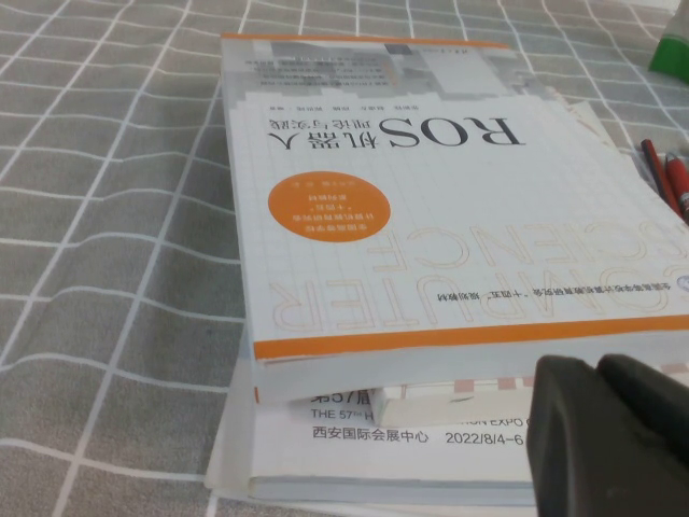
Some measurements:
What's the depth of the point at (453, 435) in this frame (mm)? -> The camera is 240 mm from the point at (453, 435).
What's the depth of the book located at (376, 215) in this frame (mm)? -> The camera is 275 mm from the book located at (376, 215).
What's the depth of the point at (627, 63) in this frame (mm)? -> The camera is 586 mm from the point at (627, 63).
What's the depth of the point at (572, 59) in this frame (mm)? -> The camera is 578 mm from the point at (572, 59).
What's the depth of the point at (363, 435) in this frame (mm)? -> The camera is 234 mm from the point at (363, 435).
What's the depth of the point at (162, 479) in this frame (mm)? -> The camera is 232 mm from the point at (162, 479).
